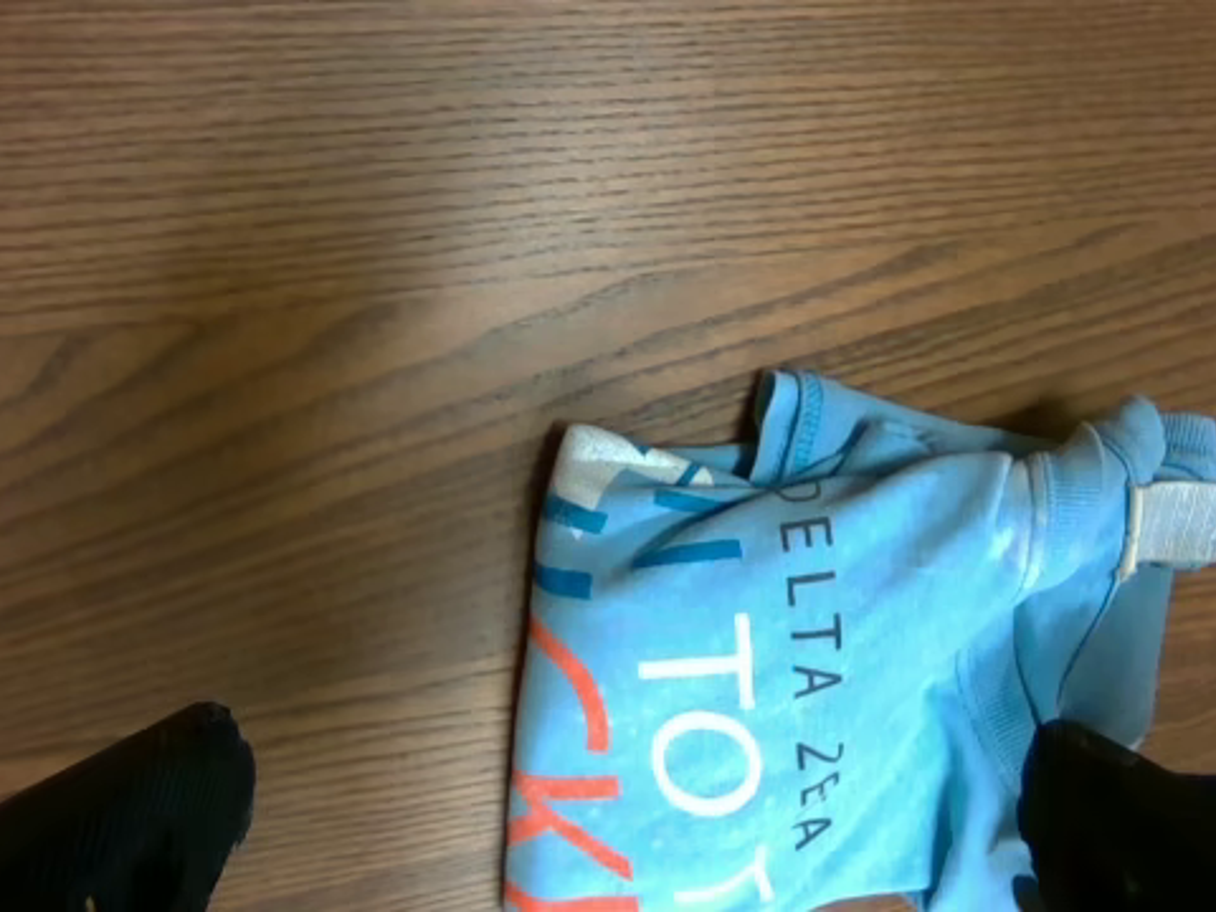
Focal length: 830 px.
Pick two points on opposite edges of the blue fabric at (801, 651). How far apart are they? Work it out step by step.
Actual span ≈ 20.9 cm
Edge pixels: (530, 631), (1154, 677)
Apparent span = √((1154 - 530)² + (677 - 631)²) = 626 px
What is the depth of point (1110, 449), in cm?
26.0
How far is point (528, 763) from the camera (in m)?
0.260
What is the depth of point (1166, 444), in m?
0.267
